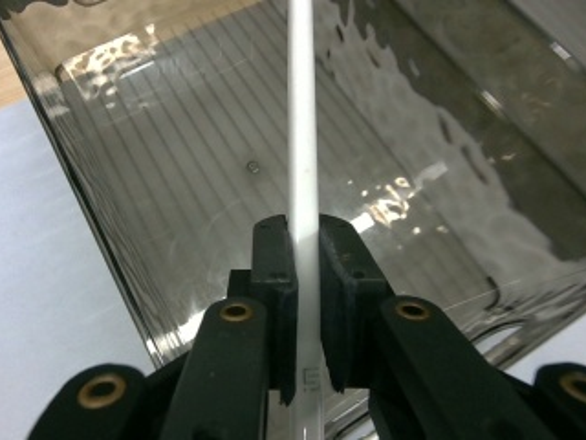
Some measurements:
Give me the range from the camera to pixel <218, 173>. (Unit: cm)
21.9 centimetres
dist pixel <235, 175> to pixel <2, 112>? (Unit: cm)
14.8 centimetres
what depth is pixel <235, 175> at
(Unit: cm)
21.9 centimetres
